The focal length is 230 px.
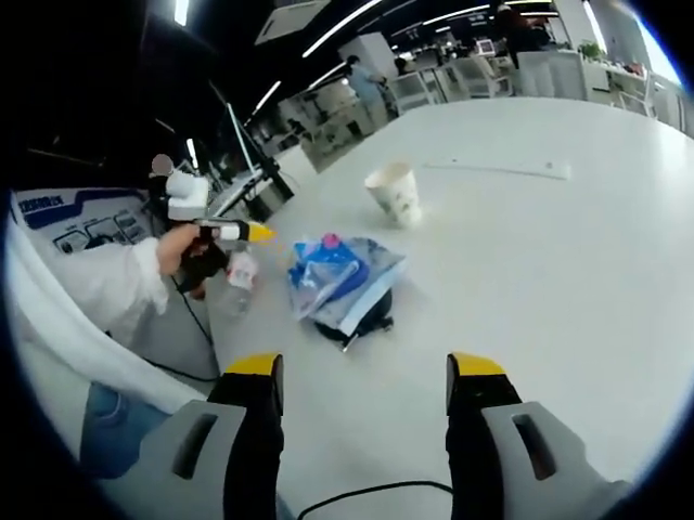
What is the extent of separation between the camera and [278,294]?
386mm

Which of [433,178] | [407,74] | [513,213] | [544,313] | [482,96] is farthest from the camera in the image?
[407,74]

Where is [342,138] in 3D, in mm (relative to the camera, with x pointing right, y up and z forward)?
(-358, 2474, 4459)

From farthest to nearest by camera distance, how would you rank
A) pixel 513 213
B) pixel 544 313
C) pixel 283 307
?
pixel 283 307
pixel 513 213
pixel 544 313

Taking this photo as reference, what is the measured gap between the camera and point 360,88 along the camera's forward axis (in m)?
2.902

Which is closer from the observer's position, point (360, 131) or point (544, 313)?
point (544, 313)

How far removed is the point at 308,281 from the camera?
0.838 feet

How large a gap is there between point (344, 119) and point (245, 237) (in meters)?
4.798

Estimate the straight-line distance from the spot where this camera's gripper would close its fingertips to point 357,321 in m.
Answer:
0.089

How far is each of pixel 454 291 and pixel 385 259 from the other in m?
0.086

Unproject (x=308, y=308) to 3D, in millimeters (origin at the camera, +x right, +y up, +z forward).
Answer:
(-60, -64, 262)

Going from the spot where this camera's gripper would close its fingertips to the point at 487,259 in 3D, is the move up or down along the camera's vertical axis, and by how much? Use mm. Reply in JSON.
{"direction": "up", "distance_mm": 49}

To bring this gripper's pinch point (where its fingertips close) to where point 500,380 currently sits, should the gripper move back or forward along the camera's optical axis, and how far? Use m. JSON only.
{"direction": "back", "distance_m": 0.060}

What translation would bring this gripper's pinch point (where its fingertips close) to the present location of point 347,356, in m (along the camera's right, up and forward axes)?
(-0.024, -0.059, 0.108)

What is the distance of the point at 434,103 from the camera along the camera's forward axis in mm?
2313

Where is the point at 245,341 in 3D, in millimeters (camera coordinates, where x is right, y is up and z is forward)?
(-192, -149, 335)

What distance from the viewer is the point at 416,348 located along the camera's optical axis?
0.206 metres

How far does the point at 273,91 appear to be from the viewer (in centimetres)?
388.0

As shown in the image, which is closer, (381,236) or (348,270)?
(348,270)

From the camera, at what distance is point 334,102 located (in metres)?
4.303

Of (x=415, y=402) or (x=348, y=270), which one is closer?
(x=415, y=402)

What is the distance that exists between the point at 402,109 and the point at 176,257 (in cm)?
307.9

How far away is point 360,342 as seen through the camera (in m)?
0.242

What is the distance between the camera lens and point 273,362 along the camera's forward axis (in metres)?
0.091

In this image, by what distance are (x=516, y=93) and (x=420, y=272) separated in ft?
9.685

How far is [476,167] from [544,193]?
152 mm

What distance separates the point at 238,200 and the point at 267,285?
0.346 m
